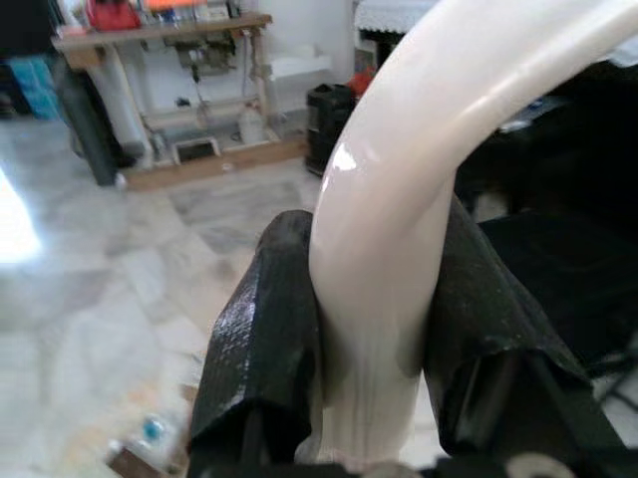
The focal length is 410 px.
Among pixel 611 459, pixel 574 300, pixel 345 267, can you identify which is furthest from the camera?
pixel 574 300

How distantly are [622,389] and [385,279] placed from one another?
110.5cm

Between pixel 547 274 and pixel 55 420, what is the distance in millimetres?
1188

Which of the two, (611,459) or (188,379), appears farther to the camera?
(188,379)

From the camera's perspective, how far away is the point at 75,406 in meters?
0.963

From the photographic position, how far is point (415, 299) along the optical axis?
6.3 centimetres

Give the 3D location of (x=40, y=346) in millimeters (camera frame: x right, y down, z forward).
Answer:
(-805, 326, 1136)

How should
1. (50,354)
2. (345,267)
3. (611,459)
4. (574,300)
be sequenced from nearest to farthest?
(345,267) < (611,459) < (574,300) < (50,354)

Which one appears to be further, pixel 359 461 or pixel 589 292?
pixel 589 292

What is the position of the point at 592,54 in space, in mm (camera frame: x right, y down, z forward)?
(52, -34, 77)

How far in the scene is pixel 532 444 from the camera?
8.3 cm

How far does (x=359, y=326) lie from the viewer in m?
0.065

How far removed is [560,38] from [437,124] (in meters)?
0.025

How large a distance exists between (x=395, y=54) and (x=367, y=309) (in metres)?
0.062

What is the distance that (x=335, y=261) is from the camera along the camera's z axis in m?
0.062

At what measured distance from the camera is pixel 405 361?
7.1cm

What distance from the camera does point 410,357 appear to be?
0.071 m

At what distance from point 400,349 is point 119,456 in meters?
0.989

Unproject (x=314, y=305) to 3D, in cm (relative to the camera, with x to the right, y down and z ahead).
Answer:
(-0.1, 1.2, 6.5)

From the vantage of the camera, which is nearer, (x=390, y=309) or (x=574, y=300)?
(x=390, y=309)

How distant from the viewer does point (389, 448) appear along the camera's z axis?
0.090m

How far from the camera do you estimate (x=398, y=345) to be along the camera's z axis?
0.222 ft

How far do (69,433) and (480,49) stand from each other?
114.4 centimetres
